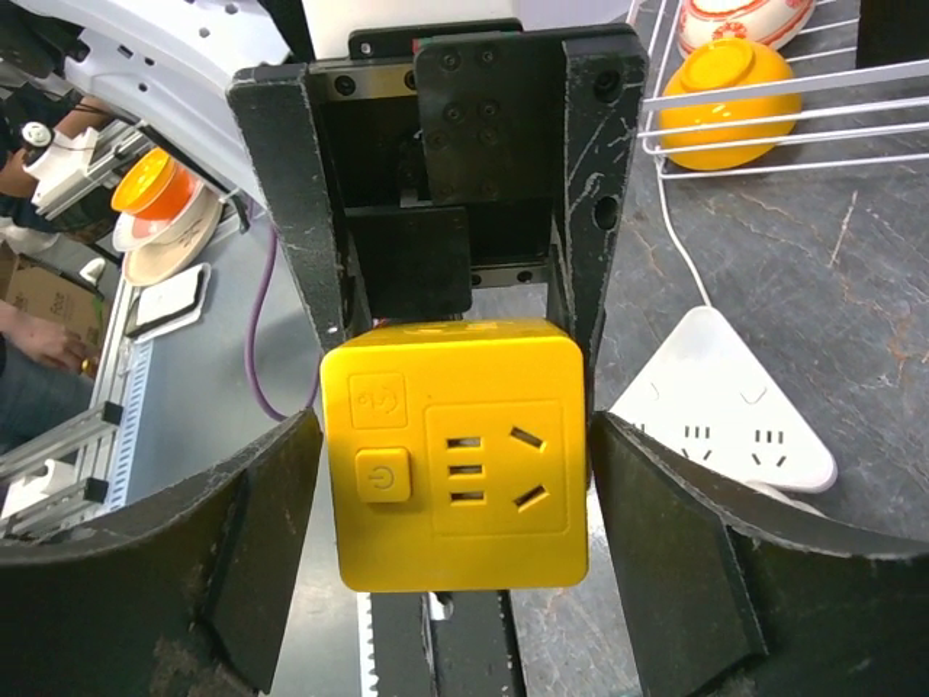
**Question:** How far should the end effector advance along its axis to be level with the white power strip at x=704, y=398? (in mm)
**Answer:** 134 mm

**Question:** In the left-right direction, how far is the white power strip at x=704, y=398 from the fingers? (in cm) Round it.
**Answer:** 16 cm right

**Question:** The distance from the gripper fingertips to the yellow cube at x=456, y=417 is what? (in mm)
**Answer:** 24 mm

